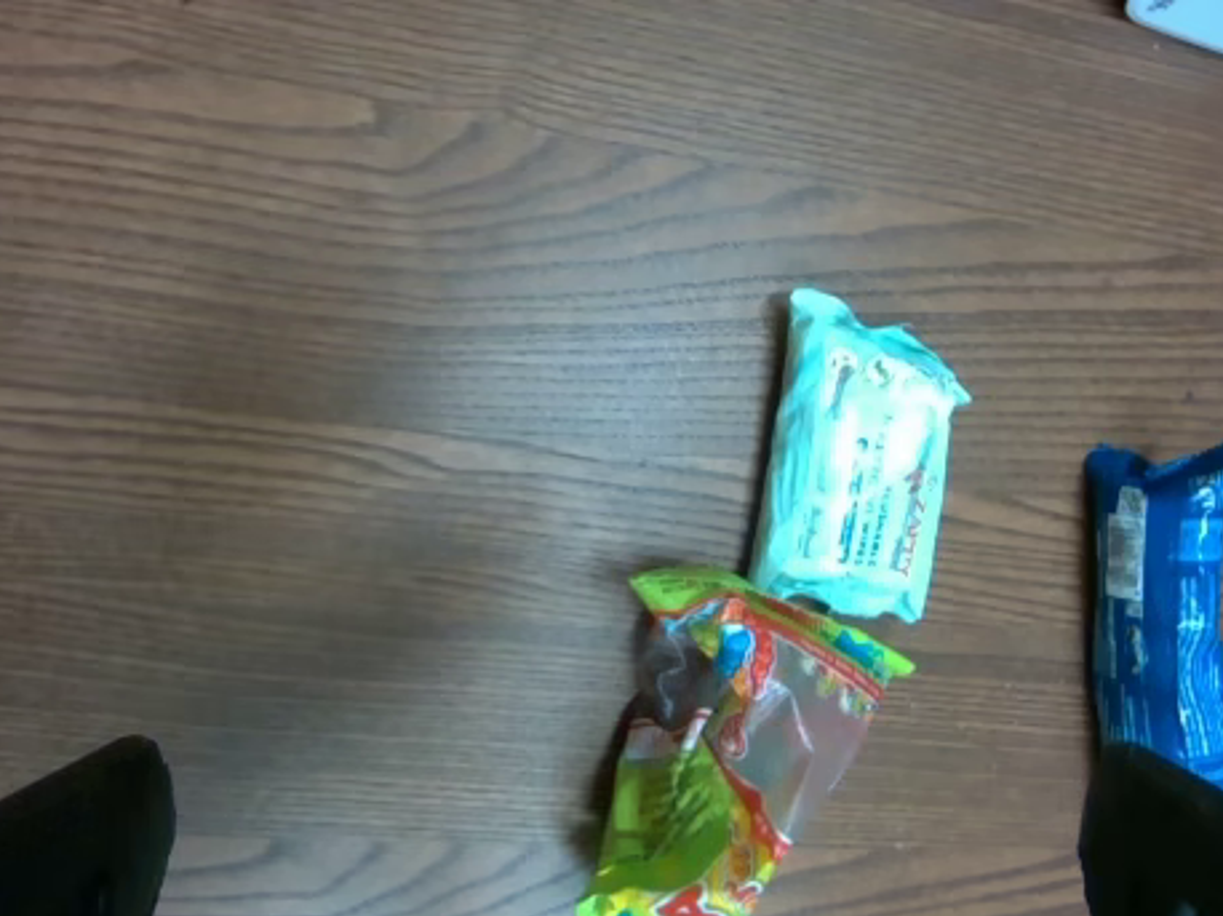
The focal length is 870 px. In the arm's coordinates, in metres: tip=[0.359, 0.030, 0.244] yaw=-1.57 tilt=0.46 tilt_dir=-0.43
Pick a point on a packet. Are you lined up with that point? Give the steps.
Packet: pixel (845, 543)
Going straight down, the gripper lands at: (480, 543)
Gap right in the image ≈ 0.140 m
Gap up in the image ≈ 0.003 m
Image right, in the arm's axes = (cos(yaw), sin(yaw)) = (cos(-1.57), sin(-1.57)) = (0.001, -1.000)
Image up, in the arm's axes = (-sin(yaw), cos(yaw)) = (1.000, 0.001)
Move = gap right × image right + gap up × image up = 0.140 × (0.001, -1.000) + 0.003 × (1.000, 0.001) = (0.003, -0.140) m
Target = tip + move = (0.359, 0.030) + (0.003, -0.140) = (0.362, -0.110) m
Length of the move = √(0.003² + (-0.140)²) = 0.140 m
Lined up (within 0.02 m)? 0.140 ≥ 0.02, so no
